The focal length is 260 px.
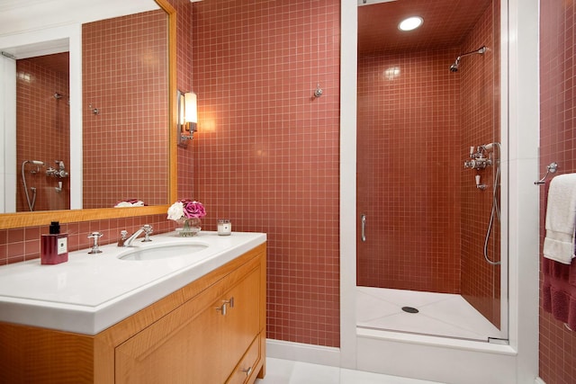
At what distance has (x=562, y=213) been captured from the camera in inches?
43.7

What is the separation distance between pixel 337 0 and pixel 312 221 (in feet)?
4.64

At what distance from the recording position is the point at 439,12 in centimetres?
196

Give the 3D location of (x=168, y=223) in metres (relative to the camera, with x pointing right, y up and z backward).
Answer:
(-0.76, -0.20, -1.66)

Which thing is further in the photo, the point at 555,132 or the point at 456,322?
the point at 456,322

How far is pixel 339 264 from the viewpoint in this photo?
1.65 m

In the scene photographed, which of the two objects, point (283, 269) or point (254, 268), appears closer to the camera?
point (254, 268)

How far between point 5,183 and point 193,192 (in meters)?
1.05

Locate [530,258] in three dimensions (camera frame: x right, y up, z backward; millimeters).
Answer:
(1347, -370, -1448)

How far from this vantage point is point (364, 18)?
190 cm

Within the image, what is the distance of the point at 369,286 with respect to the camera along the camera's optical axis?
236 cm

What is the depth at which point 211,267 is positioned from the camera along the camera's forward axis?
932mm

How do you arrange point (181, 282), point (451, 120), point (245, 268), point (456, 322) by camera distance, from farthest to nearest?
point (451, 120) → point (456, 322) → point (245, 268) → point (181, 282)

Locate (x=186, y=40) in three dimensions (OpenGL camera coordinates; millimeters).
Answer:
(-709, 1065, -1827)

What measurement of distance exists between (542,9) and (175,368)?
237cm

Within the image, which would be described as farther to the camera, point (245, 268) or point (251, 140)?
point (251, 140)

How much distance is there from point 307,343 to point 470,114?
7.04ft

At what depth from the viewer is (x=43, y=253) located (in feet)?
2.80

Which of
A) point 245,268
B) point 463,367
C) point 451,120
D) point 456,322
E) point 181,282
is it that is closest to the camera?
point 181,282

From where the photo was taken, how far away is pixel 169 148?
165 cm

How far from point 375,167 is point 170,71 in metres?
1.79

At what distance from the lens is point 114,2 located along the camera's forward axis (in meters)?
1.29

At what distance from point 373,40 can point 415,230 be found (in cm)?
171
